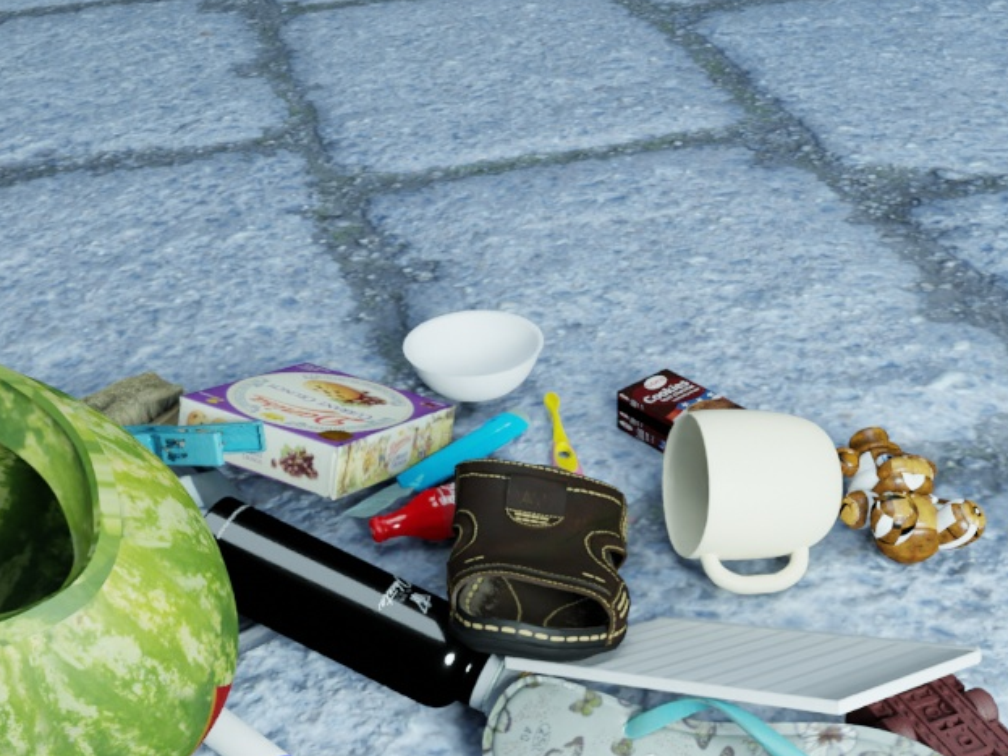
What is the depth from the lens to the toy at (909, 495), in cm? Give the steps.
Edge pixels: (839, 448), (965, 545)
Physical size across the line of sight ≈ 10.5 cm
Size in the image = √((965 − 839)² + (545 − 448)²) = 159 px
Focal length ≈ 1480 px
Depth = focal length × physical size ÷ size in the image = 1480 × 10.5 ÷ 159 = 97.7 cm
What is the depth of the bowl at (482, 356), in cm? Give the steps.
Edge pixels: (402, 349), (542, 349)
Physical size across the line of sight ≈ 11.1 cm
Size in the image = 542 − 402 = 140 px
Depth = focal length × physical size ÷ size in the image = 1480 × 11.1 ÷ 140 = 117.3 cm
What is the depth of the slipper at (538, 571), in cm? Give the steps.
Edge pixels: (538, 465), (538, 659)
Physical size across the line of sight ≈ 11.4 cm
Size in the image = 659 − 465 = 194 px
Depth = focal length × physical size ÷ size in the image = 1480 × 11.4 ÷ 194 = 87.0 cm
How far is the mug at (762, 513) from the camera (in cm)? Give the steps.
Edge pixels: (752, 410), (752, 594)
Physical size across the line of sight ≈ 11.9 cm
Size in the image = 594 − 410 = 184 px
Depth = focal length × physical size ÷ size in the image = 1480 × 11.9 ÷ 184 = 95.7 cm
